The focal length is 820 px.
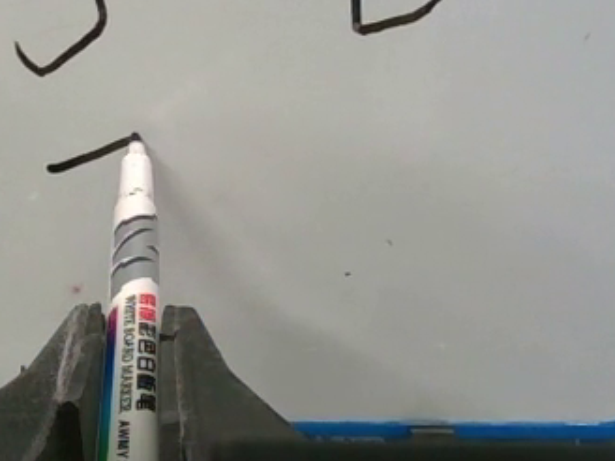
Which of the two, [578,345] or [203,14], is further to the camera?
[578,345]

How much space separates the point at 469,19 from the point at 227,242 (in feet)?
0.27

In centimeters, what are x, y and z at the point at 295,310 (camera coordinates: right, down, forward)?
(-0.4, 2.2, 22.9)

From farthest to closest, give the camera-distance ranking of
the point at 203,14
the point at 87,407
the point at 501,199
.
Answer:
1. the point at 501,199
2. the point at 203,14
3. the point at 87,407

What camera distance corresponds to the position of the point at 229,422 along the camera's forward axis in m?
0.09

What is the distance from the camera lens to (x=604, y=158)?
201 millimetres

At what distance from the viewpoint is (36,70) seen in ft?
0.64

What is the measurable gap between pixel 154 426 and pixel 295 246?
11.0 cm

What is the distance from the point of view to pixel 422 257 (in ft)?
0.71

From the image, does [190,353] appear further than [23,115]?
No

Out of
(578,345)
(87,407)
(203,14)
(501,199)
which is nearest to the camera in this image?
(87,407)

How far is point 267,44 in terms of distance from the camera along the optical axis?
190 millimetres

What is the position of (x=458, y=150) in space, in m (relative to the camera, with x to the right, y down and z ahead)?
(0.035, -0.019, 0.201)

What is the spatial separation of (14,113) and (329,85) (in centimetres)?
8.1

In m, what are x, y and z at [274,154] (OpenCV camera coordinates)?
(-0.009, -0.019, 0.204)

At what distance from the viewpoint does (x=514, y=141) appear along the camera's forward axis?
19.9 centimetres

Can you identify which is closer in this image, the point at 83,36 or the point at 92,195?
the point at 83,36

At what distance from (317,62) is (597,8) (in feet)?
0.20

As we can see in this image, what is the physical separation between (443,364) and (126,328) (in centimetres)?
12.2

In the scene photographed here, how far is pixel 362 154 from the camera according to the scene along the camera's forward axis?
0.665 feet

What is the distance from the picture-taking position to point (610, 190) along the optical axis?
0.20 meters

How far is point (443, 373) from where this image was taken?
0.24m
